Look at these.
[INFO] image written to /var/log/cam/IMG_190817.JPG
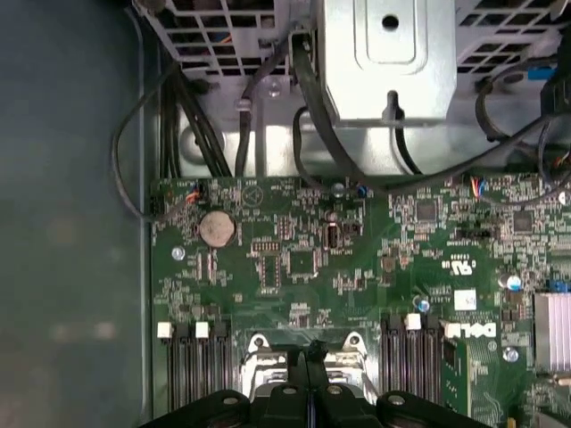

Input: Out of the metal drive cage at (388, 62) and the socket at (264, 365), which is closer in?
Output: the metal drive cage
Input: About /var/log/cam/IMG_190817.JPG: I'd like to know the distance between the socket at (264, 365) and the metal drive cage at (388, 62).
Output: 5.7 inches
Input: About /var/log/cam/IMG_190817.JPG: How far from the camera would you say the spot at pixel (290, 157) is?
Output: 8.8 inches
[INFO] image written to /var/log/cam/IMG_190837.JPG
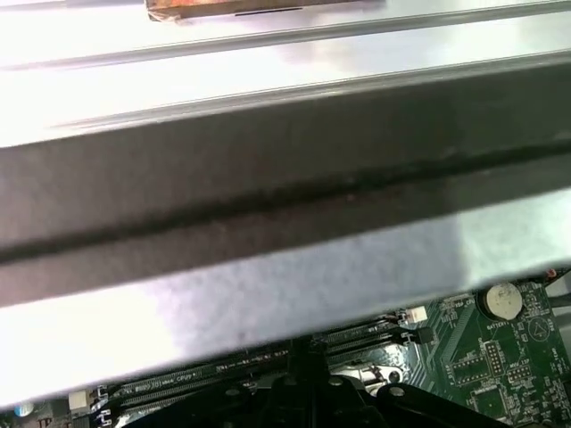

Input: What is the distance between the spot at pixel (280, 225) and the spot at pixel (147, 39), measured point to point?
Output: 9.0 inches
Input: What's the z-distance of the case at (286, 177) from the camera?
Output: 1.1 inches
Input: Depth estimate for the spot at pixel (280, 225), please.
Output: 1.1 inches
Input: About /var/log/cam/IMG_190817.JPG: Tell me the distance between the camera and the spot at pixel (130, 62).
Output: 7.5 inches
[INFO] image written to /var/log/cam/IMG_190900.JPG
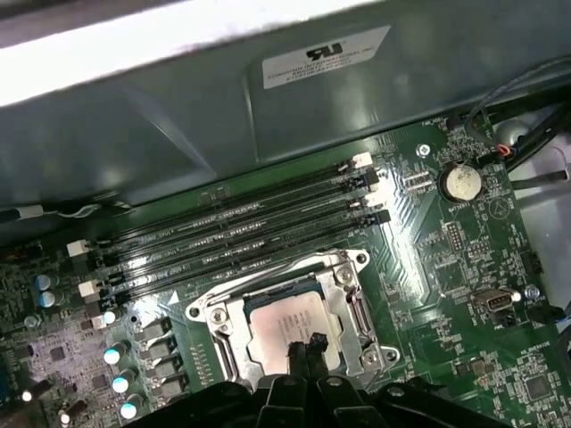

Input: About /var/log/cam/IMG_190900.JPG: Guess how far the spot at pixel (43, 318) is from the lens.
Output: 7.3 inches
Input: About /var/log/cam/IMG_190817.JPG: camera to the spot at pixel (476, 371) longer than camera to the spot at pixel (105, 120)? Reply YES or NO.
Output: YES
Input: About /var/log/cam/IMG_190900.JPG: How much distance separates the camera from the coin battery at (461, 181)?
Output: 7.6 inches
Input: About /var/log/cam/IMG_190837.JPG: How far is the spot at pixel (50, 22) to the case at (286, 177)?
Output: 9.9 inches
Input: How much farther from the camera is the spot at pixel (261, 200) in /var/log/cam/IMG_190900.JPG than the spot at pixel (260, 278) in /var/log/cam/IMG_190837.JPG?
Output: 6.5 inches
